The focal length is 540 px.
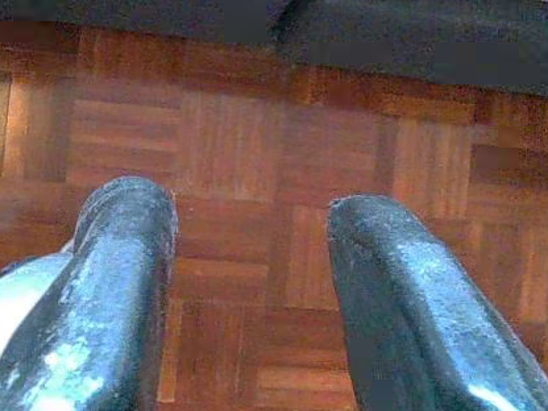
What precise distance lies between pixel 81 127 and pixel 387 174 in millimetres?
420

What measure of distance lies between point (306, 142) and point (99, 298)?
26.31 inches

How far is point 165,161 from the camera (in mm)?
674

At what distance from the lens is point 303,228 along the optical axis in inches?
28.51

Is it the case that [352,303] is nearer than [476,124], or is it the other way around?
[352,303]

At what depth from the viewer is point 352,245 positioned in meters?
0.09

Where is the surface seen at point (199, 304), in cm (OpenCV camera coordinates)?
(-10.2, 13.3, 70.0)

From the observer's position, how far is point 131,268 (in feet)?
0.21

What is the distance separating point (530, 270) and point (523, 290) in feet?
0.10

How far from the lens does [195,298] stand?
2.290 ft

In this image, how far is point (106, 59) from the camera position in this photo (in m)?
0.65

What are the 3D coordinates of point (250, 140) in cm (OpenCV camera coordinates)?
(-3.3, -8.7, 70.0)

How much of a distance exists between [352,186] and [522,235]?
0.892 ft

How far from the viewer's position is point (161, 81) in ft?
2.18

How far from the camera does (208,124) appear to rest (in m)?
0.69

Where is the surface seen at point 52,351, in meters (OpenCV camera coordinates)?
(-0.024, 0.016, 0.055)

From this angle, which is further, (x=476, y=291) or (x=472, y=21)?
(x=472, y=21)

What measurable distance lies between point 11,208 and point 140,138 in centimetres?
18.4

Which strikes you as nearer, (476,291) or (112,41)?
(476,291)

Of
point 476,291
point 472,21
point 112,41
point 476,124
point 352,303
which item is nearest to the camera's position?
point 476,291

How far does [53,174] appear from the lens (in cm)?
63.9

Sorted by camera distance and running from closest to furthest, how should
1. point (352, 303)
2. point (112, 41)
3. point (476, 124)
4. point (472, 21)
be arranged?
point (352, 303) → point (472, 21) → point (112, 41) → point (476, 124)

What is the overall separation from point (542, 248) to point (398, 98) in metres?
0.31
